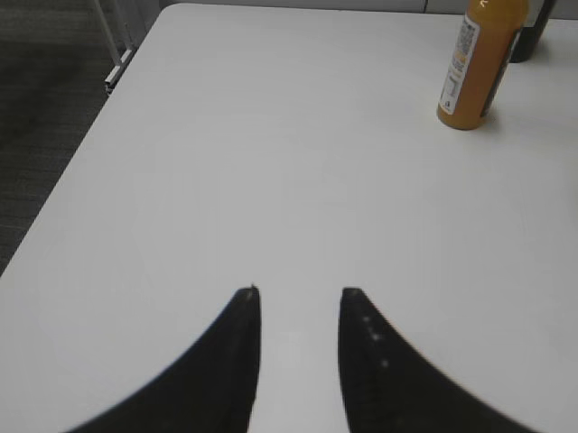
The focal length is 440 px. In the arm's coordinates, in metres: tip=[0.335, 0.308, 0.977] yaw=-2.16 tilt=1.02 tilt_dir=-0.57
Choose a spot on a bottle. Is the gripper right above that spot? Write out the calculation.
Bottle: pixel (492, 23)
Where the gripper would land: below the picture
Offset right in the picture ~ 0.174 m
Offset up in the picture ~ 0.333 m
Picture right, in the arm's axes = (cos(yaw), sin(yaw)) = (cos(-2.16), sin(-2.16)) = (-0.556, -0.831)
Picture up, in the arm's axes = (-sin(yaw), cos(yaw)) = (0.831, -0.556)
Move = offset right * picture right + offset up * picture up = 0.174 * (-0.556, -0.831) + 0.333 * (0.831, -0.556) = (0.180, -0.330) m
Goal = tip + move = (0.335, 0.308) + (0.180, -0.330) = (0.515, -0.022) m
Distance to move = sqrt(0.180**2 + (-0.330)**2) = 0.376 m
Lined up (within 0.02 m)? 0.376 >= 0.02, so no
